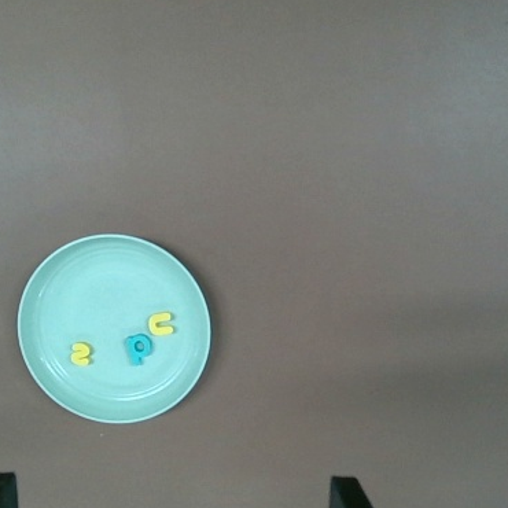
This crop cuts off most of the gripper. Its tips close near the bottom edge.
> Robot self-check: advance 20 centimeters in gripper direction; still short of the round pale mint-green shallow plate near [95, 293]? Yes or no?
Yes.
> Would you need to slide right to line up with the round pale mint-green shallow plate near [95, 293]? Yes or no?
No.
